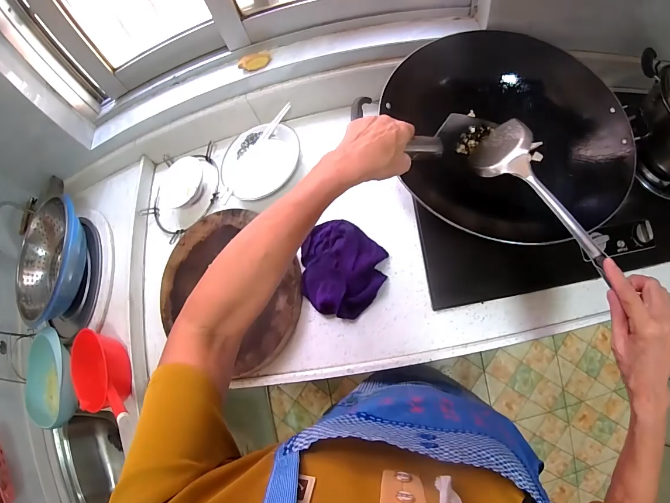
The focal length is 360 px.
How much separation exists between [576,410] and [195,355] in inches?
55.19

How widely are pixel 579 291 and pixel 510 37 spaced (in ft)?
1.673

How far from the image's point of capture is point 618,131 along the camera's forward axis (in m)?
0.450

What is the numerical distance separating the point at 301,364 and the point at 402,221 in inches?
12.83

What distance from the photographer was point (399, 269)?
0.636 metres

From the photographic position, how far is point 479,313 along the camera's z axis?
58.0 centimetres

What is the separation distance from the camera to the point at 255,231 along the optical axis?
1.030ft

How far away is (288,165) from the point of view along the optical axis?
0.700 meters

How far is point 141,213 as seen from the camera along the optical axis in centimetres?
80.9

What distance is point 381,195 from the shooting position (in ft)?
2.425

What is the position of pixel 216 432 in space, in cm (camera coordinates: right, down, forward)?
(-10.1, 13.3, 24.4)

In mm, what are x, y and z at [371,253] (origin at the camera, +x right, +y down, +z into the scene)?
(65, 3, 645)

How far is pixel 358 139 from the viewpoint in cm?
34.0

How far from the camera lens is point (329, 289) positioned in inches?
24.62

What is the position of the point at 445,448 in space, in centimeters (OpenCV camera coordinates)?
(7.6, 15.1, 23.6)

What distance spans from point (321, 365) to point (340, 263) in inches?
7.25

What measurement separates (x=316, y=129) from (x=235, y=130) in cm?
20.3

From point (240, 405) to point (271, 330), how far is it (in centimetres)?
62.5
